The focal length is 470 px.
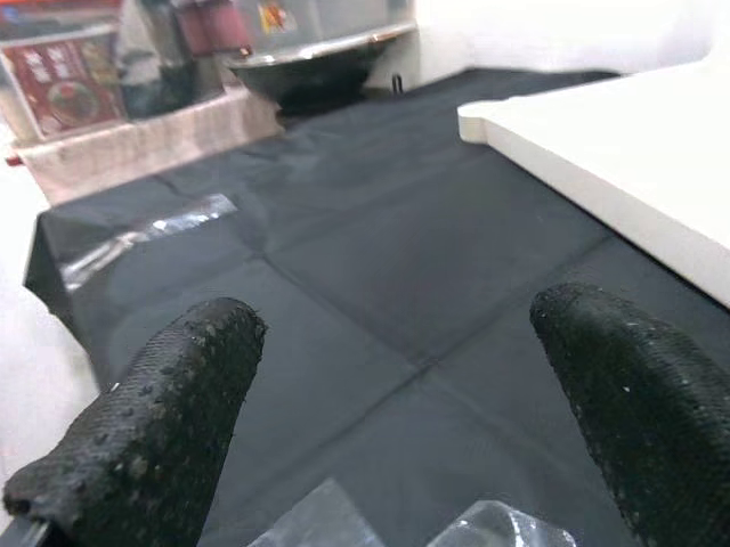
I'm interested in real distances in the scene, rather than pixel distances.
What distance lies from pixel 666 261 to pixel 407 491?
23.4cm

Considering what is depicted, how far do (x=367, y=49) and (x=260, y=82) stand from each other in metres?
0.233

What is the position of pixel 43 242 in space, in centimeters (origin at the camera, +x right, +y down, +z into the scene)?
(-39.4, -3.8, 56.1)

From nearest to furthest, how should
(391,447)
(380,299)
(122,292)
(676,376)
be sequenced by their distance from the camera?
(676,376) < (391,447) < (380,299) < (122,292)

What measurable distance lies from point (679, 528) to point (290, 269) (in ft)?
1.077

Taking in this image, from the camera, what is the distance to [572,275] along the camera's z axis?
316 millimetres

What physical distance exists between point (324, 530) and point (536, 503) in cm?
8.8

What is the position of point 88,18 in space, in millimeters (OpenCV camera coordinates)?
(-593, -539, 979)

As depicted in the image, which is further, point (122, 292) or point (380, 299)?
point (122, 292)

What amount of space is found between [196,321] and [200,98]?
1.242 metres

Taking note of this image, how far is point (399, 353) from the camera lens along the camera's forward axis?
0.274 metres

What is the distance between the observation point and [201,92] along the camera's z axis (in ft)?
3.855

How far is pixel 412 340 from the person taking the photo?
0.283m

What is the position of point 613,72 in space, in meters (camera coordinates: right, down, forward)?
(0.406, -0.334, 0.767)

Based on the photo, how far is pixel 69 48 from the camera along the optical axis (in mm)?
970

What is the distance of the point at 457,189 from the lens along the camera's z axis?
45.8cm

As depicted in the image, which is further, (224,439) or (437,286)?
(437,286)

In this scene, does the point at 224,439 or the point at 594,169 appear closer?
the point at 224,439

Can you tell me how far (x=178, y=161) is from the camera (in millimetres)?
1130

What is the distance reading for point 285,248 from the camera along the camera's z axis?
40.3cm

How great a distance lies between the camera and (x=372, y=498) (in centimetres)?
20.1

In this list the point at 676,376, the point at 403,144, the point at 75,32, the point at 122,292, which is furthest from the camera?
the point at 75,32

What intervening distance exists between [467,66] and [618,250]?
2.534 ft
